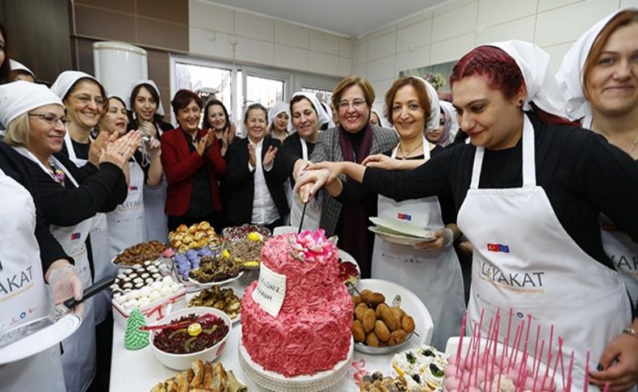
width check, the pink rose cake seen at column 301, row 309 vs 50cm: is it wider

No

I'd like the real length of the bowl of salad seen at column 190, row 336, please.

20.4cm

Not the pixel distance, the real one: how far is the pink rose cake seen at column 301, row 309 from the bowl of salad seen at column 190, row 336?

34.0cm

